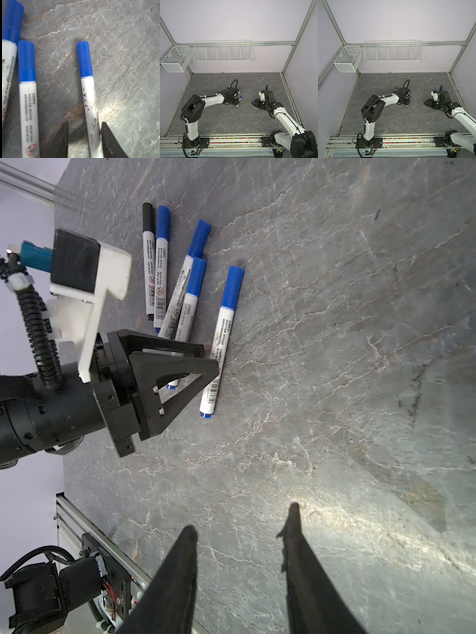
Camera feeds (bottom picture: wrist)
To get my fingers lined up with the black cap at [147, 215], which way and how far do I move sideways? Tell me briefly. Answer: Approximately 113 mm left.
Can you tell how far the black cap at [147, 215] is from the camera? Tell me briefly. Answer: Around 337 mm.
